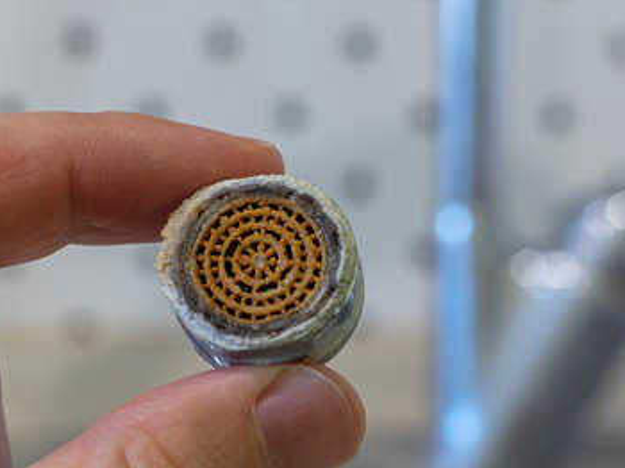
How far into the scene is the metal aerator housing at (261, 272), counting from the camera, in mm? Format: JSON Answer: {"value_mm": 159}
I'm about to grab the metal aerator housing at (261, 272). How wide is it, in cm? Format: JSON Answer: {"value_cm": 2.4}
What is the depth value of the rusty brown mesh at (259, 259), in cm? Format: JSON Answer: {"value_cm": 15.9}
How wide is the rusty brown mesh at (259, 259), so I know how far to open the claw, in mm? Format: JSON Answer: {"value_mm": 16}
